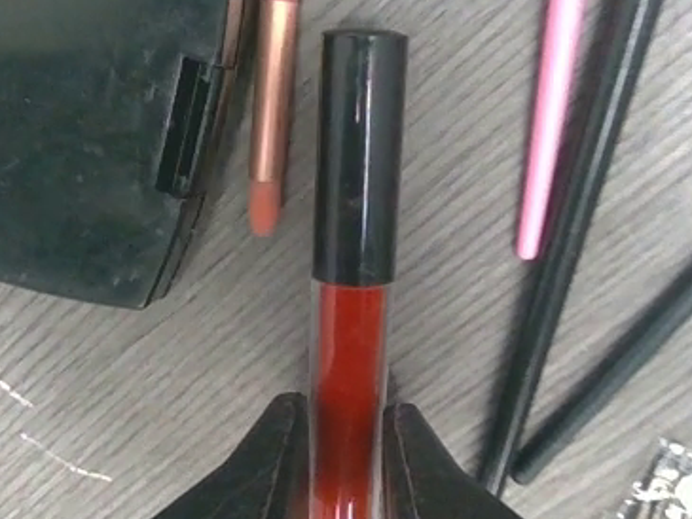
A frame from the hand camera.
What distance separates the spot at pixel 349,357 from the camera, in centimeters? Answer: I'd say 13.0cm.
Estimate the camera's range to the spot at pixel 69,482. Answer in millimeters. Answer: Roughly 167mm.
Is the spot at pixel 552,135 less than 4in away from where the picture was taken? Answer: No.
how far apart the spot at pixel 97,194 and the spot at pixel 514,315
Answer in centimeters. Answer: About 7.3cm.
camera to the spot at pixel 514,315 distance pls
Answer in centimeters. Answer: Looks like 14.6cm.
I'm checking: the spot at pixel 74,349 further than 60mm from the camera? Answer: Yes.
